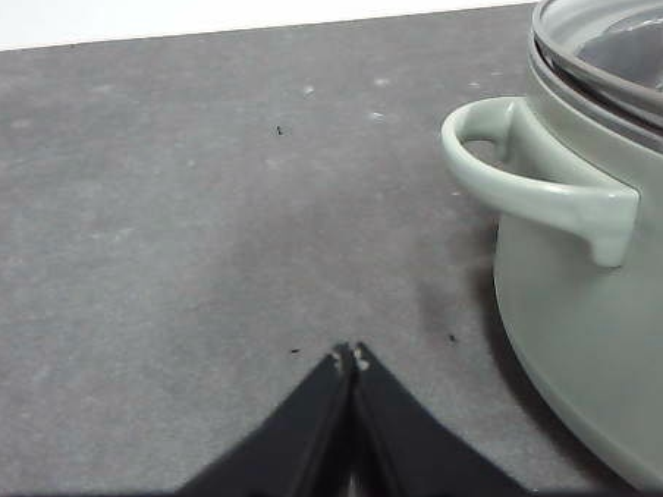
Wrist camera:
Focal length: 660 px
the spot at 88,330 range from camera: 334 millimeters
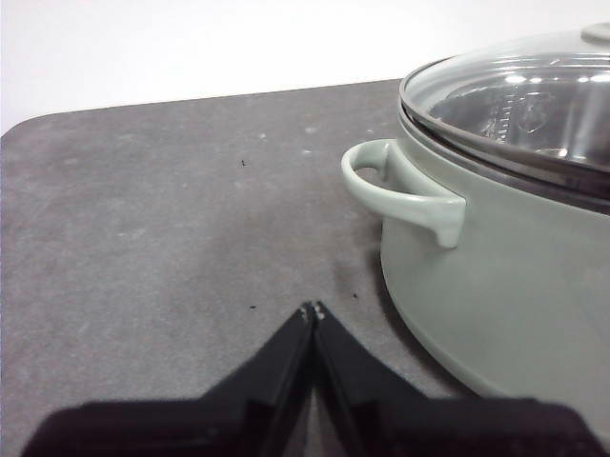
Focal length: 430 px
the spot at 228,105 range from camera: 691 millimeters
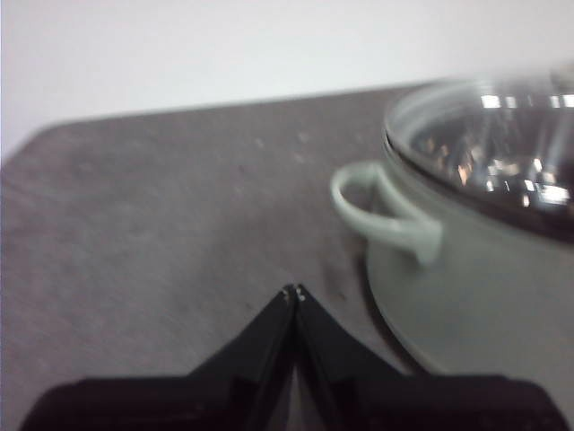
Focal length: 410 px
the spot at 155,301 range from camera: 334 millimeters
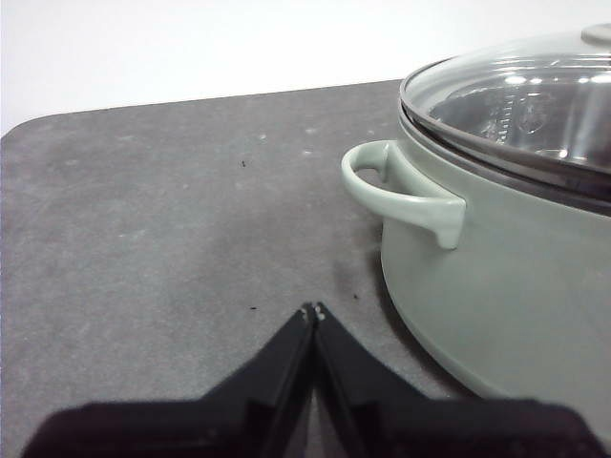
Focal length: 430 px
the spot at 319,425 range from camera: 234 millimeters
